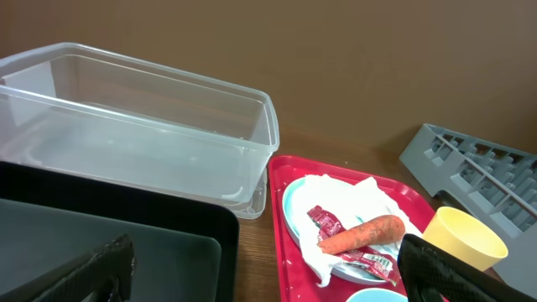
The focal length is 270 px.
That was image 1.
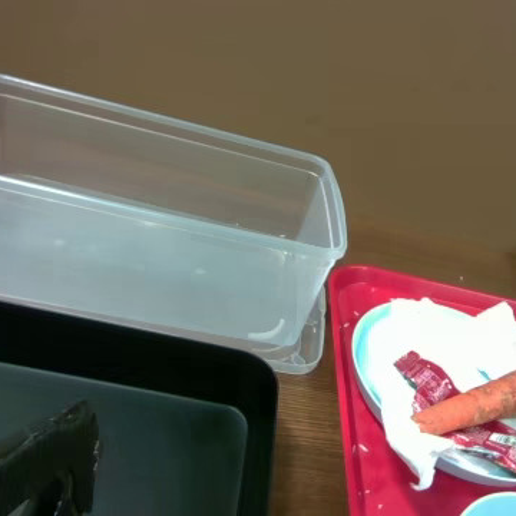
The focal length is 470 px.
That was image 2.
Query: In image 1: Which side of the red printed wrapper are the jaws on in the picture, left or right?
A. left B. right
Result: A.
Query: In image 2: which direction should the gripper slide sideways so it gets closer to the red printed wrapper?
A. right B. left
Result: A.
